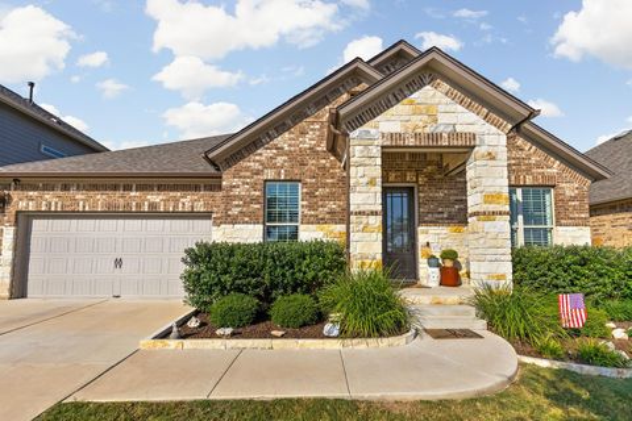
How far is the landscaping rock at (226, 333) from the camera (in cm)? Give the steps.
Endpoints: (215, 331), (234, 331)
Actual size ~ 33.9 cm
Size in pixels = 234 - 215 = 19 px
Focal length ~ 340 px
Distance = focal length * actual size / size in pixels = 340 * 33.9 / 19 = 606.6 cm
